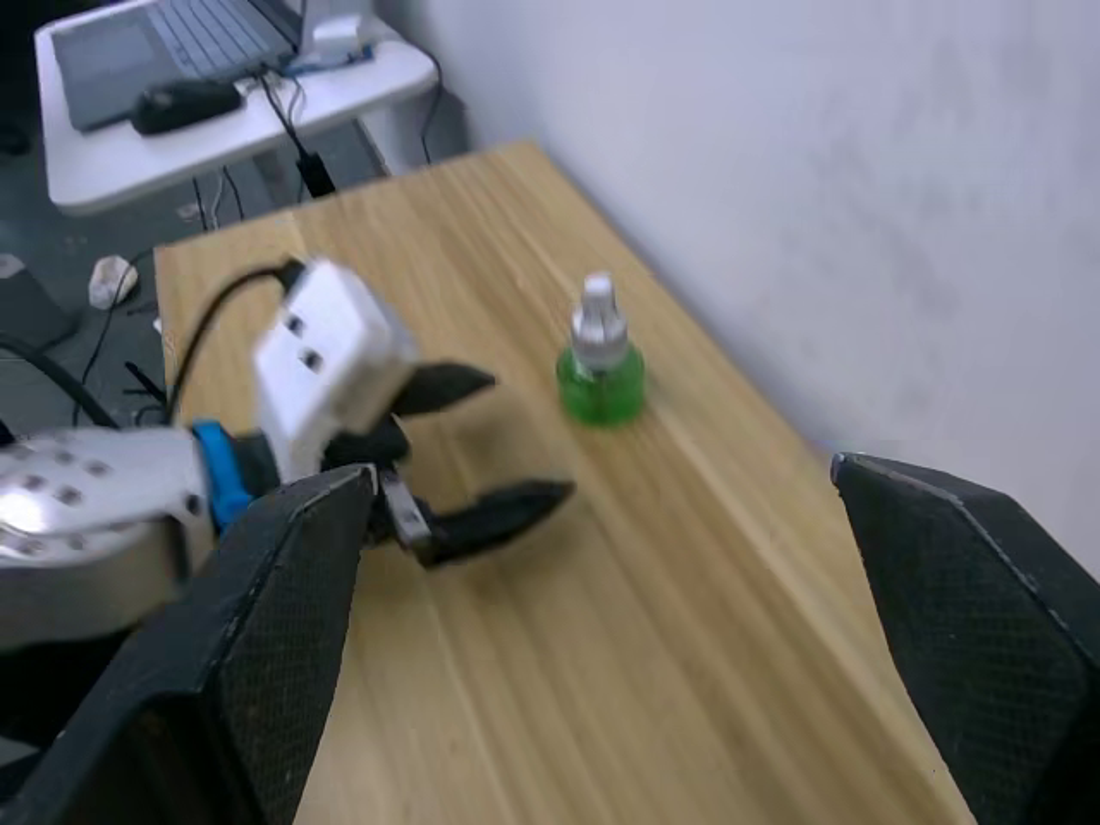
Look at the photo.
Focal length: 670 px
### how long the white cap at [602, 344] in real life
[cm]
4.4 cm.

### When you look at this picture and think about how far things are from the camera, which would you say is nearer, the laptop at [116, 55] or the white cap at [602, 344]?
The white cap.

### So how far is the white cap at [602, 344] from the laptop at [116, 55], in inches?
36.0 in.

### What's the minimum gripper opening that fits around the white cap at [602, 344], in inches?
0.9 in.

